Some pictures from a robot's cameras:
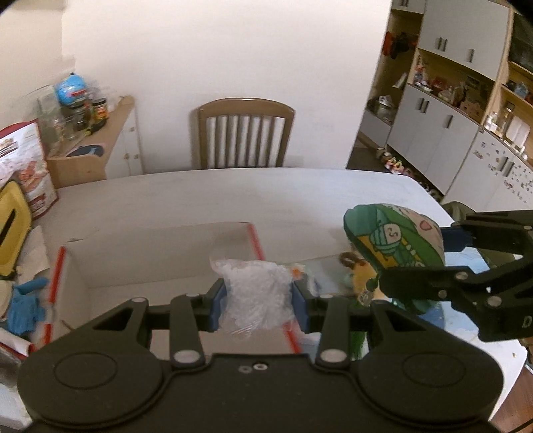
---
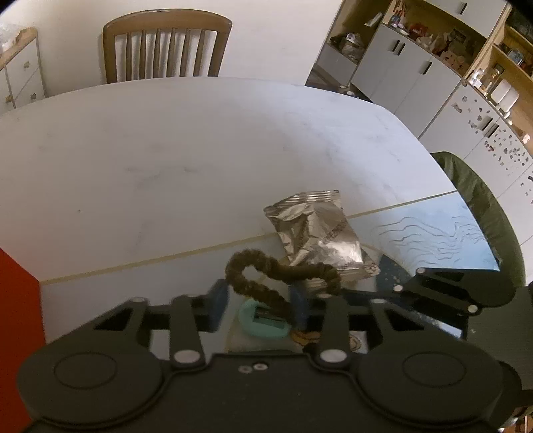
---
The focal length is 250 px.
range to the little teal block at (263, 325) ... 16.5 centimeters
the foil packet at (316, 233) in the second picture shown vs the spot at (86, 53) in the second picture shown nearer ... The foil packet at (316, 233) in the second picture shown
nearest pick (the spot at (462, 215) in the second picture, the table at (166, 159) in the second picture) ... The table at (166, 159) in the second picture
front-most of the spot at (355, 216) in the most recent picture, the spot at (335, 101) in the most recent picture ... The spot at (355, 216) in the most recent picture
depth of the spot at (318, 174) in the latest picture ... 29.4 centimeters
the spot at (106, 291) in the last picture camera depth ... 16.1 centimeters
